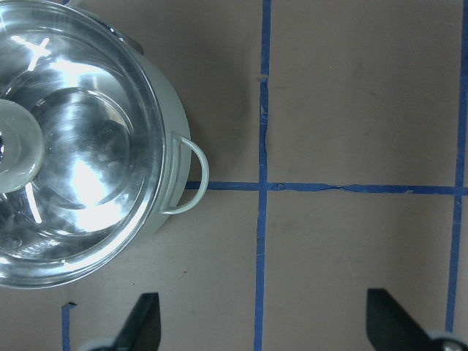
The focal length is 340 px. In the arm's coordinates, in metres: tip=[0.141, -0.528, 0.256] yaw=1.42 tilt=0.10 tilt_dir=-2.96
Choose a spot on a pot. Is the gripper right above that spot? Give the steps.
Pot: at (96, 145)
Spot straight below the gripper: (253, 223)
Error right in the image ≈ -0.165 m
Error up in the image ≈ 0.094 m
Image right, in the arm's axes = (cos(yaw), sin(yaw)) = (cos(1.42), sin(1.42)) = (0.150, 0.989)
Image up, in the arm's axes = (-sin(yaw), cos(yaw)) = (-0.989, 0.150)
Move = error right · image right + error up · image up = -0.165 · (0.150, 0.989) + 0.094 · (-0.989, 0.150) = (-0.118, -0.149) m
Goal = tip + move = (0.141, -0.528) + (-0.118, -0.149) = (0.023, -0.677) m
Length of the move = √((-0.118)² + (-0.149)²) = 0.190 m
Lined up (within 0.02 m)? 0.190 ≥ 0.02, so no
